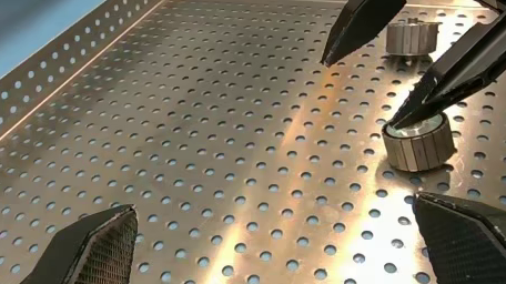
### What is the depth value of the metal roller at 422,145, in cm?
23.8 cm

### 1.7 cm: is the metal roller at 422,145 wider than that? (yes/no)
yes

